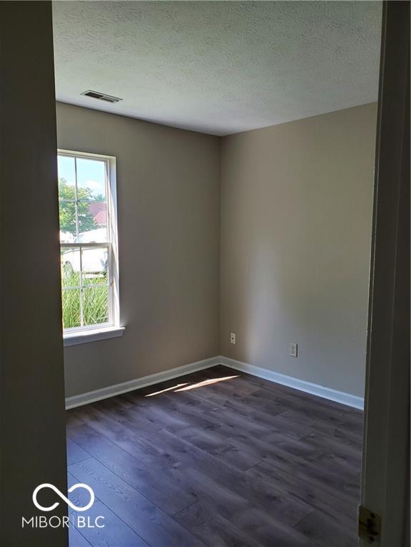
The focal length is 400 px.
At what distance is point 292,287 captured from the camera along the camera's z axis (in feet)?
13.0

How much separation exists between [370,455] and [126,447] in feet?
8.10

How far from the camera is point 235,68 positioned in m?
2.52

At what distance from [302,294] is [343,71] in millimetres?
1988

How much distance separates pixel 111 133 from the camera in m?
3.61

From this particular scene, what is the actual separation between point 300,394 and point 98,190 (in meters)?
2.68

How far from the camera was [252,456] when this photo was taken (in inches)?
108

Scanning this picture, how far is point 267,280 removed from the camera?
13.7 ft

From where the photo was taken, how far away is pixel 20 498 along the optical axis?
1.10 meters

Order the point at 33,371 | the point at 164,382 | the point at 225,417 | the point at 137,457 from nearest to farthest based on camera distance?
the point at 33,371 < the point at 137,457 < the point at 225,417 < the point at 164,382

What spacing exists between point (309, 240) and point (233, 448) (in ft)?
6.47

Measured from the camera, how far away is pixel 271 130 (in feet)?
13.1

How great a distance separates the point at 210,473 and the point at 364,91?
288 centimetres

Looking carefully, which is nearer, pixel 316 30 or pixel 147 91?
pixel 316 30

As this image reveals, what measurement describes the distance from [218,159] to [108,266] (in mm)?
1795

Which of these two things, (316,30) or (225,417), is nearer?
(316,30)

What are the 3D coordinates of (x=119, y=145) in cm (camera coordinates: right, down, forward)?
(-78, -117, 367)

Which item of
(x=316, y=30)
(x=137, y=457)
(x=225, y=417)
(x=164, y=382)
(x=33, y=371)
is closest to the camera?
(x=33, y=371)

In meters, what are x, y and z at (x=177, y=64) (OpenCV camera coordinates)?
(-0.17, -1.28, 2.46)

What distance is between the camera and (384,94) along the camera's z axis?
2.16 ft

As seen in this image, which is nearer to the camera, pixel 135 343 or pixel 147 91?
pixel 147 91

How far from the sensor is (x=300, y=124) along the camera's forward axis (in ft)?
12.3

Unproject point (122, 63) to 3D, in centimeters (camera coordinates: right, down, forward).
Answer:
(-51, -128, 246)
